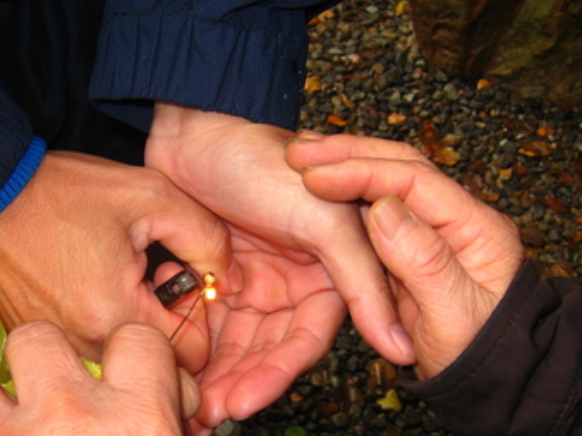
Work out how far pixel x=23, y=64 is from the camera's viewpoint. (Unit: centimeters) 39.2cm
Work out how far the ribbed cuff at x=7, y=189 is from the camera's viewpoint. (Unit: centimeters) 35.2cm
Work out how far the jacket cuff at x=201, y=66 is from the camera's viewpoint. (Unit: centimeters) 35.6cm
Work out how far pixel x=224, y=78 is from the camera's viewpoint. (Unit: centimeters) 35.8cm
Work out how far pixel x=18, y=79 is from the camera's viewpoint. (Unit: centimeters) 39.4cm
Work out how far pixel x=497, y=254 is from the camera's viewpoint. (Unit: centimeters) 32.5cm
